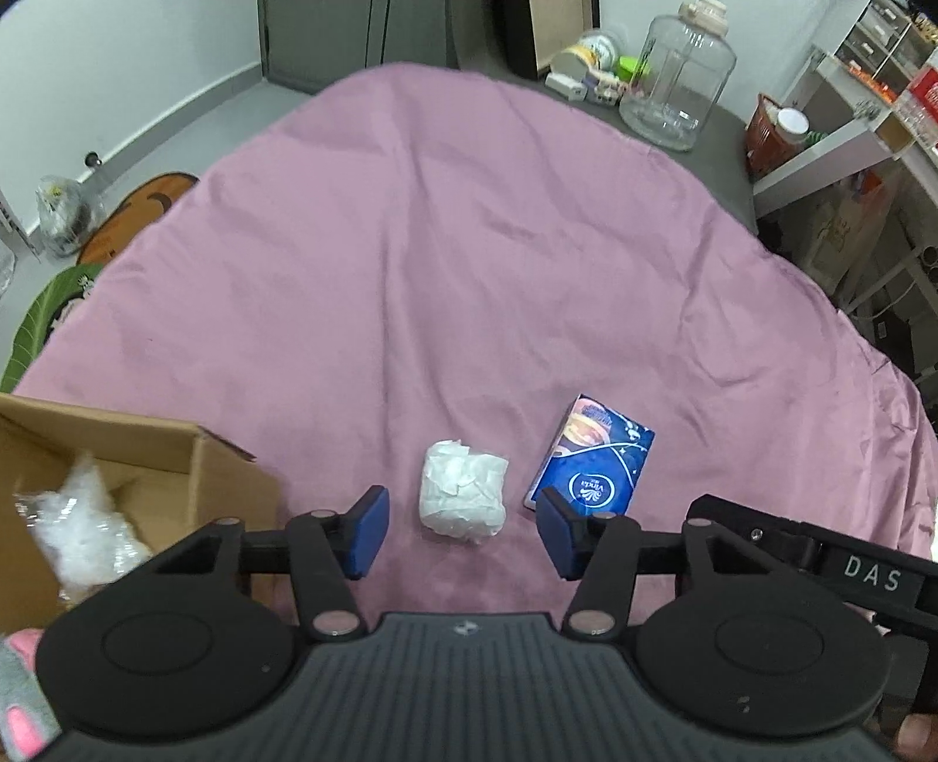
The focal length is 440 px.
1. Find the distance between the bed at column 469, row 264 and the camera. Use inches. Digits only.
10.8
2. Would you mind estimating how wide the white wad is? Use inches. Digits only.
1.5
